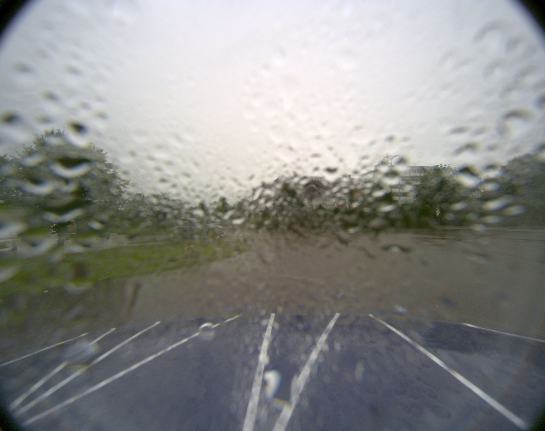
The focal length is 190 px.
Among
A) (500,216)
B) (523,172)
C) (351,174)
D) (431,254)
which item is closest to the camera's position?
(431,254)

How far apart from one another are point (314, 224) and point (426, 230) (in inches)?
516

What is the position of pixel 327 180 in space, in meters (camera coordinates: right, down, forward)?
(14.82, -10.07, 52.38)

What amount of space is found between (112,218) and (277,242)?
29.3 ft

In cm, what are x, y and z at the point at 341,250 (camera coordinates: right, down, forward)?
(344, 164, 966)

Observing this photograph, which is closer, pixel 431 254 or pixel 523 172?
pixel 431 254

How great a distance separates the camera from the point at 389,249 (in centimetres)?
957

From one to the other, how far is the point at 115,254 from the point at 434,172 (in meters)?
37.9

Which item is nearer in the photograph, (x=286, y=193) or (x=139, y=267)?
(x=139, y=267)

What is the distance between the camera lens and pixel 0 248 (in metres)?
14.3

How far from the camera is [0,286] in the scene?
463 cm

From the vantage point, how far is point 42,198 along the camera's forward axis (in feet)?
23.5

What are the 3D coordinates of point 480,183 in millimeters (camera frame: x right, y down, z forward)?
(70571, -11712, 65398)

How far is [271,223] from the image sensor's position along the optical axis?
90.6ft

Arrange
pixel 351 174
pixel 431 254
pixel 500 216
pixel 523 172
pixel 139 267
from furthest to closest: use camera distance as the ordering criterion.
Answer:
1. pixel 351 174
2. pixel 523 172
3. pixel 500 216
4. pixel 431 254
5. pixel 139 267

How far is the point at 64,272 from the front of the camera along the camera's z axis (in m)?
5.72

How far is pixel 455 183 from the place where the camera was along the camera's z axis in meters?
25.2

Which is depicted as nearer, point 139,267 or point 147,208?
point 139,267

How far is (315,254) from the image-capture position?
8.63 m

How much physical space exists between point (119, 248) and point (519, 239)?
2670cm

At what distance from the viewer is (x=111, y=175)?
31.0 feet

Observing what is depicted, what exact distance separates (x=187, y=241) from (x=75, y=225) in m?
7.79

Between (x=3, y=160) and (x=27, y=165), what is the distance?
50 centimetres
